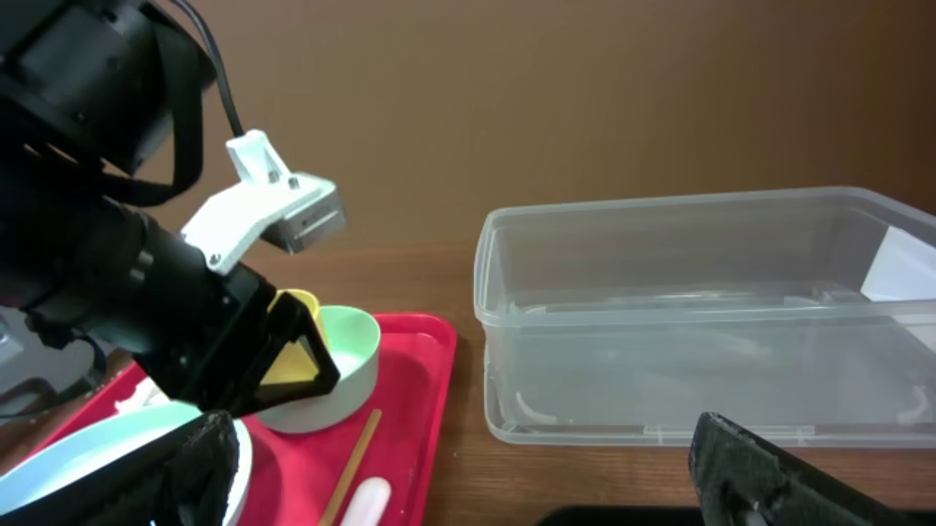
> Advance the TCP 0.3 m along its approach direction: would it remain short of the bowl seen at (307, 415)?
no
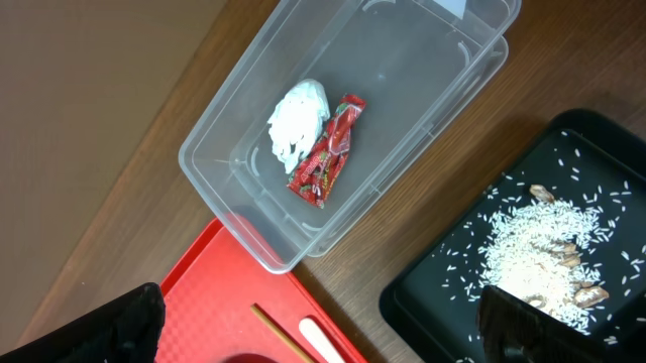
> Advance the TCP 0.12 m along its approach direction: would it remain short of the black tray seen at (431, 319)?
yes
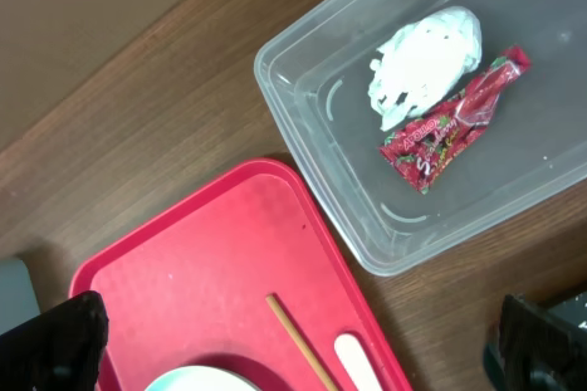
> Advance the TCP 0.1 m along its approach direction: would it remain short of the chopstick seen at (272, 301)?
yes
